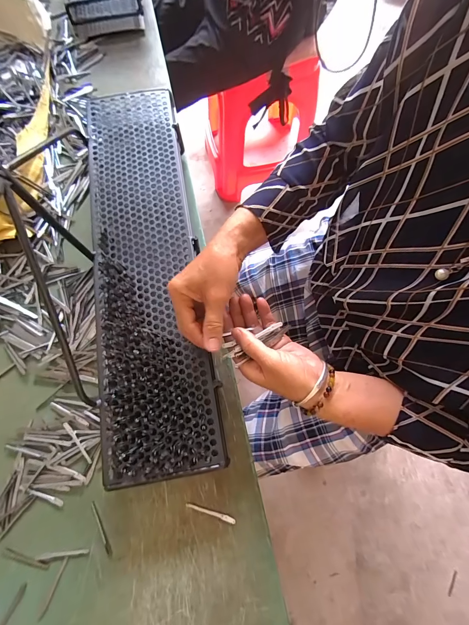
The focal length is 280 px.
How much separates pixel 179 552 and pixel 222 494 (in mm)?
86

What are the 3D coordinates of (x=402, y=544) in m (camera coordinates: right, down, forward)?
(0.529, 0.731, 0.887)

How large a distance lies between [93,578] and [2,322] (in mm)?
385

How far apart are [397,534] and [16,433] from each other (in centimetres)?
110.0

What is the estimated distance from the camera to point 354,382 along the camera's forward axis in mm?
320

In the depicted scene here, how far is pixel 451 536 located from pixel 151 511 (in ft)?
3.471

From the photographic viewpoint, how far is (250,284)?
496 millimetres

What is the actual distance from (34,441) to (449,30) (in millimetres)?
608

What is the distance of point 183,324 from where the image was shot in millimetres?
315

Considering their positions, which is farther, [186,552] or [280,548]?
[280,548]

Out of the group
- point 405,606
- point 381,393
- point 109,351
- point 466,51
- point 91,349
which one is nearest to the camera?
point 466,51

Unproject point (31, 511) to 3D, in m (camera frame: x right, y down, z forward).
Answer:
(-0.273, 0.268, 0.380)

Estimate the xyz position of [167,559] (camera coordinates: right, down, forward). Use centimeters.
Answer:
(-8.5, 31.6, 36.1)

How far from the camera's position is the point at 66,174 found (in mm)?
529

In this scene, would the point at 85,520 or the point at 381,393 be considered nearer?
the point at 381,393

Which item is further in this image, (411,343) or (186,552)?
(186,552)

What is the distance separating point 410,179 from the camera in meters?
0.256

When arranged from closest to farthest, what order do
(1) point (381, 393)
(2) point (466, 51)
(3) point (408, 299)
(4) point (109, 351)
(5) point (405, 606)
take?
(2) point (466, 51) → (3) point (408, 299) → (1) point (381, 393) → (4) point (109, 351) → (5) point (405, 606)

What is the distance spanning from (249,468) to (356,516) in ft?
2.562

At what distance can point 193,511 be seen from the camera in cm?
37.4

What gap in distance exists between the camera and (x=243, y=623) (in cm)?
33.9

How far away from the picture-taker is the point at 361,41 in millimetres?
1895

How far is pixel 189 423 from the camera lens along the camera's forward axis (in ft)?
1.124
